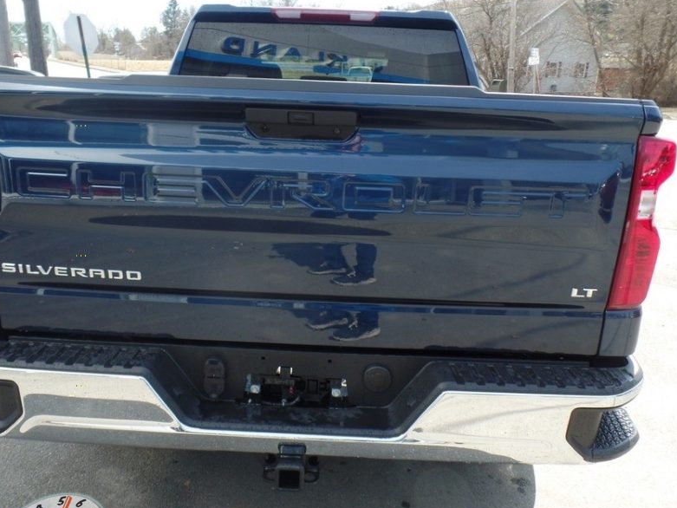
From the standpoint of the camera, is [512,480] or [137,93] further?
[512,480]

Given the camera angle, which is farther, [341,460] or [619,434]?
[341,460]

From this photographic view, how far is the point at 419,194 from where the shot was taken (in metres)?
1.93

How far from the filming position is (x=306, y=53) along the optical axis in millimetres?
3597

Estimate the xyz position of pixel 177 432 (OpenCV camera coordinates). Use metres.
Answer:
(-0.57, 0.63, 1.99)

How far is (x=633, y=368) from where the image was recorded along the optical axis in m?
2.11

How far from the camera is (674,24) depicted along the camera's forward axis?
113 ft

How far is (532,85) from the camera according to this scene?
3646 cm

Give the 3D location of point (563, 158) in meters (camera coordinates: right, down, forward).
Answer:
(0.74, -0.32, 1.93)

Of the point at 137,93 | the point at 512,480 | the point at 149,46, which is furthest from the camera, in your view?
the point at 149,46

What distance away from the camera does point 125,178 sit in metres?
1.91

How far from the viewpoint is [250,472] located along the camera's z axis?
2.83 metres

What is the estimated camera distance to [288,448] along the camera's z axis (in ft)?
6.60

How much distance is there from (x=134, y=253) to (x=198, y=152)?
1.40 ft

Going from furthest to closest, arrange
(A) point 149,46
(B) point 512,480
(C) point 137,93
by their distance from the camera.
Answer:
(A) point 149,46, (B) point 512,480, (C) point 137,93

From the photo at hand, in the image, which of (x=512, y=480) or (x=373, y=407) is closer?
(x=373, y=407)

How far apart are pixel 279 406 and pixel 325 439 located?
0.24 m

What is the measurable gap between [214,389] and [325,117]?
1.08 m

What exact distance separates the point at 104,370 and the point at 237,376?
1.58ft

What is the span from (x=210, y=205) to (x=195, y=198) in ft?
0.18

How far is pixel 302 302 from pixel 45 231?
927 millimetres

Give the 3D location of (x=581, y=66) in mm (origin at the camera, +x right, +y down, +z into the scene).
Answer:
(17824, -13791, 43185)

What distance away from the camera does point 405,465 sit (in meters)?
2.99
